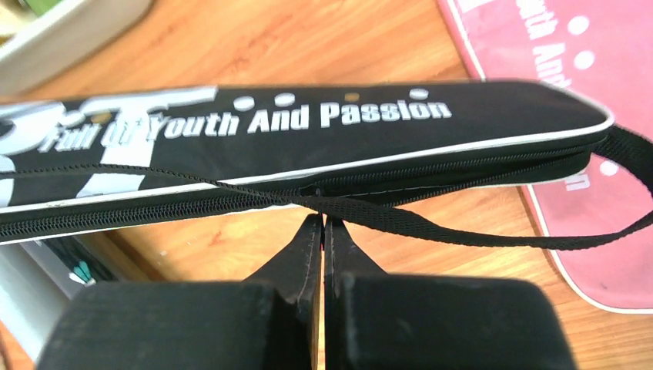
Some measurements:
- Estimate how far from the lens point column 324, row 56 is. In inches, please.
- Approximately 12.1 in.
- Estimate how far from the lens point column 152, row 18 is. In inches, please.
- Approximately 14.9 in.
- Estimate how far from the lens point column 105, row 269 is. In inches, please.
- Approximately 13.2 in.
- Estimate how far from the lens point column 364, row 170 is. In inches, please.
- Approximately 5.8 in.
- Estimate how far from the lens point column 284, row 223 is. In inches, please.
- Approximately 12.6 in.
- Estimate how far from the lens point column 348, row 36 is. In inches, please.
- Approximately 11.8 in.
